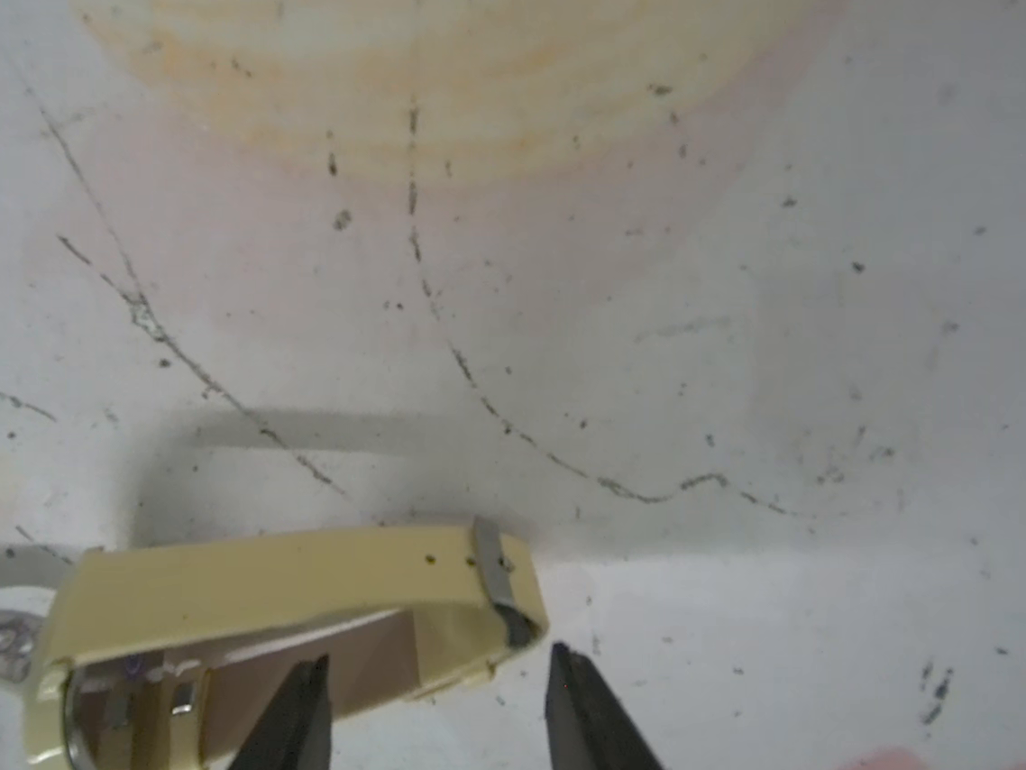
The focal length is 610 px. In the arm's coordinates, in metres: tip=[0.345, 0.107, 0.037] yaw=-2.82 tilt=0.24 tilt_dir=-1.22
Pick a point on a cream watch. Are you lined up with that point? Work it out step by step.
Cream watch: pixel (289, 596)
Spot straight below the gripper: (436, 653)
Gap right in the picture ≈ -0.022 m
Gap up in the picture ≈ 0.016 m
Picture right, in the arm's axes = (cos(yaw), sin(yaw)) = (cos(-2.82), sin(-2.82)) = (-0.949, -0.316)
Picture up, in the arm's axes = (-sin(yaw), cos(yaw)) = (0.316, -0.949)
Move = gap right · picture right + gap up · picture up = -0.022 · (-0.949, -0.316) + 0.016 · (0.316, -0.949) = (0.026, -0.008) m
Goal = tip + move = (0.345, 0.107) + (0.026, -0.008) = (0.371, 0.099) m
Distance to move = √(0.026² + (-0.008)²) = 0.027 m
Lined up (within 0.02 m)? 0.027 ≥ 0.02, so no
